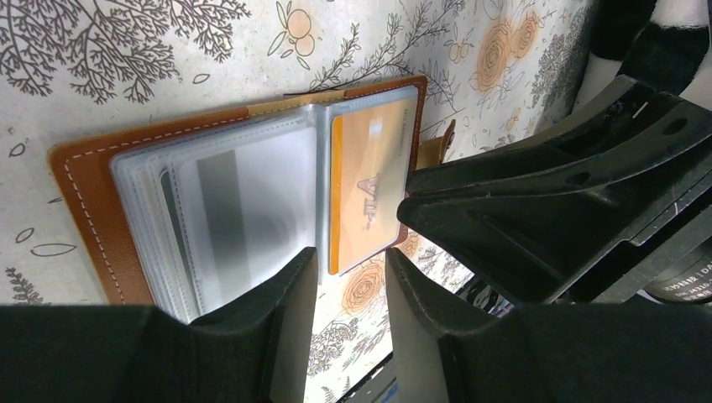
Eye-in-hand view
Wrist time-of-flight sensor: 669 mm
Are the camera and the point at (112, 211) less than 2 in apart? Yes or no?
no
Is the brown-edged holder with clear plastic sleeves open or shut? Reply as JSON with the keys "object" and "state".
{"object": "card holder", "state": "open"}
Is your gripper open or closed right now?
Open, with a gap between fingers
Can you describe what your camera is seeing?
A brown card holder with clear plastic sleeves, one holding a gold and orange card, lies on a pale surface patterned with plants and flowers, with my dark gripper fingers in front and a black mechanical part on the right.
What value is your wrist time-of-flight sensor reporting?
669 mm
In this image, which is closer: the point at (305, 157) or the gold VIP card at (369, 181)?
point at (305, 157)
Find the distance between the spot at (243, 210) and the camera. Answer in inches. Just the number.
5.2
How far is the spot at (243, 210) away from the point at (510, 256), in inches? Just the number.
4.9
